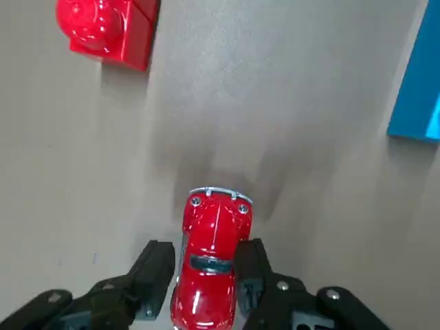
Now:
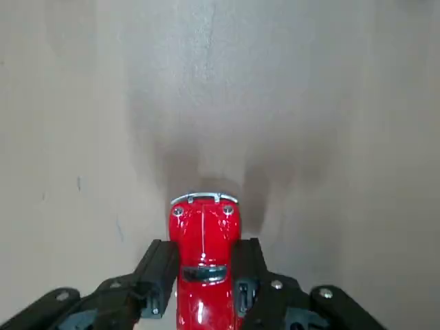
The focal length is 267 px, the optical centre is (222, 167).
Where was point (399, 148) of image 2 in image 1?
[375, 285]
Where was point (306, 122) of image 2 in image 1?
[302, 250]
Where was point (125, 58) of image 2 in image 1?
[159, 169]
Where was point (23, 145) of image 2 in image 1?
[52, 219]
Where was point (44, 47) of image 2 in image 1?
[90, 145]
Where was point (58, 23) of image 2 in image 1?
[107, 128]
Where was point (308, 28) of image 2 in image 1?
[319, 178]
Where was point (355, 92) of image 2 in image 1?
[347, 235]
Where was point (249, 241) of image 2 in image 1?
on the gripper
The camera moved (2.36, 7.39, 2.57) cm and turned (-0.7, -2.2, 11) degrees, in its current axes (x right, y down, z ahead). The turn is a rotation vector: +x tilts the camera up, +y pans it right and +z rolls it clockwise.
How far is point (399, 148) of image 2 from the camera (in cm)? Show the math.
Match in image 1: (375, 285)
Lens distortion: small
Without the rotation = (375, 285) rotated by (0.7, 2.2, -11) degrees = (408, 251)
Shift in y = 251 - 148 = 103 px
Pixels from centre = 251 - 167 = 84 px
Depth = (focal length × move down - pixels from centre × move ahead) / shift = (267 × 7.39 - 84 × 2.57) / 103 = (1973.13 - 215.88) / 103 = 1757.25 / 103 = 17.1 cm
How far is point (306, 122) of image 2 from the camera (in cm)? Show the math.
Match in image 1: (302, 250)
Lens distortion: small
Without the rotation = (302, 250) rotated by (0.7, 2.2, -11) degrees = (327, 230)
Shift in y = 230 - 122 = 108 px
Pixels from centre = 230 - 167 = 63 px
Depth = (focal length × move down - pixels from centre × move ahead) / shift = (267 × 7.39 - 63 × 2.57) / 108 = (1973.13 - 161.91) / 108 = 1811.22 / 108 = 16.8 cm
